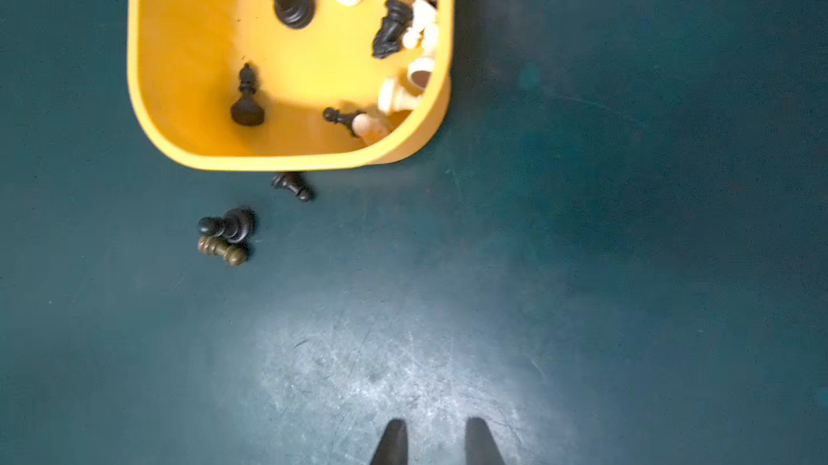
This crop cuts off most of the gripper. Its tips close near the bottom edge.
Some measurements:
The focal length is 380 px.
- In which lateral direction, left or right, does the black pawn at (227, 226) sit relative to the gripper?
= left
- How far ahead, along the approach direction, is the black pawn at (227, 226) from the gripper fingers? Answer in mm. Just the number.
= 157
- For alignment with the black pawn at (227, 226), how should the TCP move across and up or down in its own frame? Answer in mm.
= left 126 / down 21
